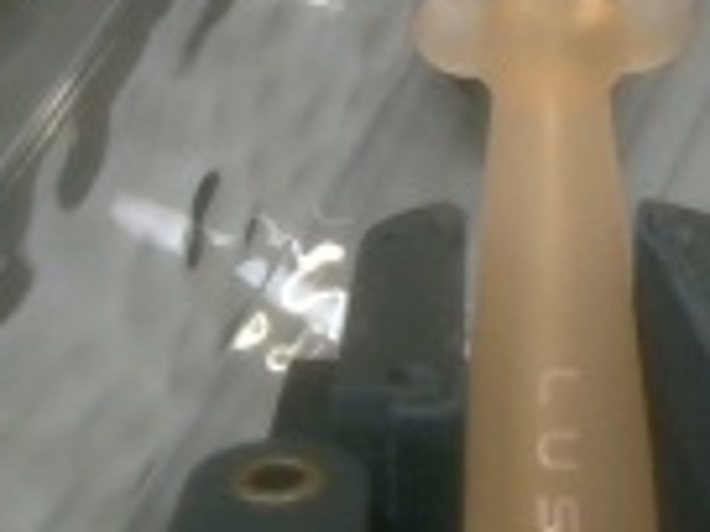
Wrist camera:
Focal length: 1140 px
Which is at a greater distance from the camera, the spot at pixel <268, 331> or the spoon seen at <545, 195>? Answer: spot at pixel <268, 331>
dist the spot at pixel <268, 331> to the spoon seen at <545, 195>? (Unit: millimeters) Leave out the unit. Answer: 133
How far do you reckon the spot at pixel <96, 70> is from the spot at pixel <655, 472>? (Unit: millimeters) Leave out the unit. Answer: 100
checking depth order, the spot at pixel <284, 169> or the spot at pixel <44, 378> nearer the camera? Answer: spot at pixel <44, 378>
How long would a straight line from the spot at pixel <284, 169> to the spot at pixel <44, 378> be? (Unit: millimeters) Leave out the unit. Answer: 58
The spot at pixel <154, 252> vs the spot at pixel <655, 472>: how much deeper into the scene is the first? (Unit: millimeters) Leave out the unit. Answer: 98
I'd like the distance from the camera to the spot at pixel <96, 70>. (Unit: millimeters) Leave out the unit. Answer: 155
